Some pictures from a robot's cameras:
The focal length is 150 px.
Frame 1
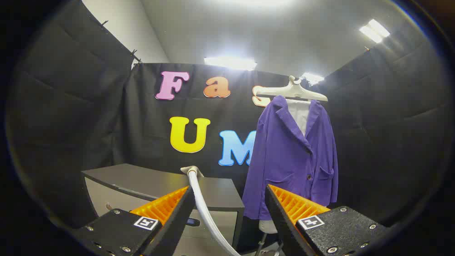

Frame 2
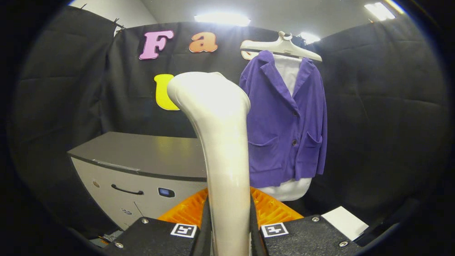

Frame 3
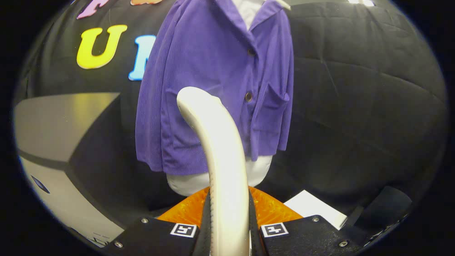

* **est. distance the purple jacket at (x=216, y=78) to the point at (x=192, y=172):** 25.0 cm
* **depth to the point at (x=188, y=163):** 32.1 cm
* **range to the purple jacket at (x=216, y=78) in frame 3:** 29.9 cm
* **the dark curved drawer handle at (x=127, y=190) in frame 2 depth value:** 29.7 cm
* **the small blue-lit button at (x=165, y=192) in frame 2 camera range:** 31.0 cm
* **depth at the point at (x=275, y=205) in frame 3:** 9.8 cm
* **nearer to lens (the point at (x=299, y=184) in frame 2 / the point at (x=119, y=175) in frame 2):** the point at (x=119, y=175) in frame 2
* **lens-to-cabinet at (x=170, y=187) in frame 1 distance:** 40.9 cm
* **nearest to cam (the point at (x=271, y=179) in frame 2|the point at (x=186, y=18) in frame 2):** the point at (x=271, y=179) in frame 2
